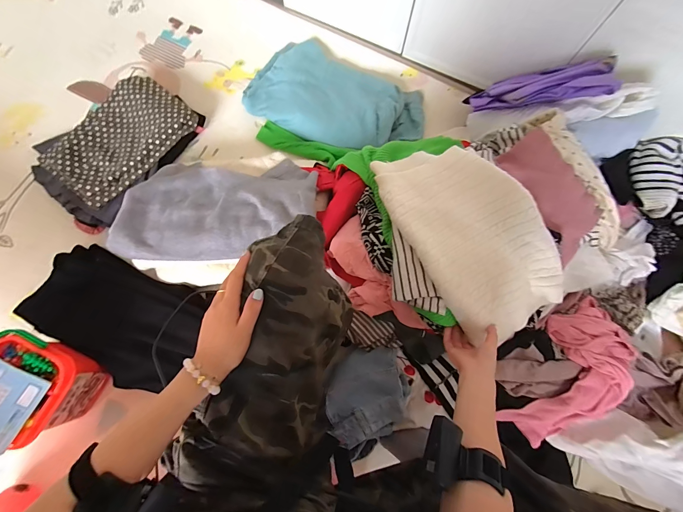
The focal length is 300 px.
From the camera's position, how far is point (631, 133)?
680 mm

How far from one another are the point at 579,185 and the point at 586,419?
0.515 metres

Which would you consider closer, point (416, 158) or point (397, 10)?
point (416, 158)

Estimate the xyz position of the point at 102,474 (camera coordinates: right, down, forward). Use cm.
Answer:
(-23.0, 21.1, 28.7)

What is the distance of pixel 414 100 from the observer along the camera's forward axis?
92.7 centimetres

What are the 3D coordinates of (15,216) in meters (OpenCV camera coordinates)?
(-0.938, -0.114, 0.853)

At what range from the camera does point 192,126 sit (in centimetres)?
86.2

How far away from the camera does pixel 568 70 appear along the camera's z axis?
2.181 ft

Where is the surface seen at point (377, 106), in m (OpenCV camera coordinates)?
(0.106, -0.437, 0.864)

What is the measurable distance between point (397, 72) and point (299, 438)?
1.022 meters

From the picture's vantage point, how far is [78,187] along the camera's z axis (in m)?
0.789

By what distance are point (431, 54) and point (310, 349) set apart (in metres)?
0.951

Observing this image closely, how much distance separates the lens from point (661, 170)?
0.782m

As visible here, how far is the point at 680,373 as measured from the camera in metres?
0.721

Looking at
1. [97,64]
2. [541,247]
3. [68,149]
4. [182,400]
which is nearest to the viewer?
[182,400]

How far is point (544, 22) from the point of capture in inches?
28.84

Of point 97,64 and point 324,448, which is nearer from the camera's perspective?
point 324,448

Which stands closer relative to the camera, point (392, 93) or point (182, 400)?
point (182, 400)

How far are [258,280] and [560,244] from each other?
60.6 cm

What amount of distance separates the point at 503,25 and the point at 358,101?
0.419m

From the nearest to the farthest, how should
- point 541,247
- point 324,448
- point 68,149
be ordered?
point 324,448 → point 541,247 → point 68,149

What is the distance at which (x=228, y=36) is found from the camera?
997 mm

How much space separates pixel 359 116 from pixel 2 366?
0.978 m
